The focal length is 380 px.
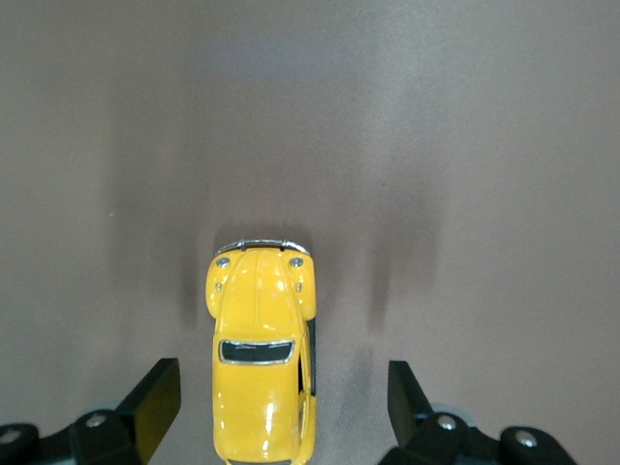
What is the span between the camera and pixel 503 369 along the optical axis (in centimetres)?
18.3

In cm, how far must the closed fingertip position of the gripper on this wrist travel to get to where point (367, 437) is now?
6.1

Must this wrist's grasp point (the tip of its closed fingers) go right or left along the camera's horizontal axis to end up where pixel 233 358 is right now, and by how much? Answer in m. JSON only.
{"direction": "left", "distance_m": 0.020}

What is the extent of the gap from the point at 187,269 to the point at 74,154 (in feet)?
0.241

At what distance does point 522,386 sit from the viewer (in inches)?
7.22

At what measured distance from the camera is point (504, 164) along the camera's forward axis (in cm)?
17.1

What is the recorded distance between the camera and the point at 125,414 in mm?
114

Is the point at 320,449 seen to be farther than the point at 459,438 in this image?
Yes

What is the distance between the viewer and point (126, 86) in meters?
0.166

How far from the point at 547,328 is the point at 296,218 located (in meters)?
0.133

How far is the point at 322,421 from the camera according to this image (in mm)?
186

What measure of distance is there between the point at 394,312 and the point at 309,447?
71mm

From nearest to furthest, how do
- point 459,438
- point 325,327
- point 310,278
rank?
point 459,438
point 310,278
point 325,327

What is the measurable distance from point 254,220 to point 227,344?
57 mm

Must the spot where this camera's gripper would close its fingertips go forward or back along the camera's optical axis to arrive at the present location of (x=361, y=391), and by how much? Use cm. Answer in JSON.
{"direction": "forward", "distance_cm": 2.0}

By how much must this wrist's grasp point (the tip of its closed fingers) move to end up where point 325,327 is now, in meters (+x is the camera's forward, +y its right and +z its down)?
(0.017, 0.017, -0.015)

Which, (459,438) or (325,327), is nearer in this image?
(459,438)

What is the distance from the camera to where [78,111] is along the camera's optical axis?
168mm

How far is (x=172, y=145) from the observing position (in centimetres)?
17.0

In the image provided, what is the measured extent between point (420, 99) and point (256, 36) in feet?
0.257

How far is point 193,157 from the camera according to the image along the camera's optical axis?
17.0cm

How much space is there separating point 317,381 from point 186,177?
4.55 inches

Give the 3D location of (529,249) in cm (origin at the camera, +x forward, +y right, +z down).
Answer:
(17.6, 10.2, 0.7)

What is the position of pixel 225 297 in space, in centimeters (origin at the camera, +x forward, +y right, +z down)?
(15.3, -3.6, 2.6)

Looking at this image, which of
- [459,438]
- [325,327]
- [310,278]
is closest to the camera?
[459,438]

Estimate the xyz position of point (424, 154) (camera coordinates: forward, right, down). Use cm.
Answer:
(17.1, 5.1, -3.6)
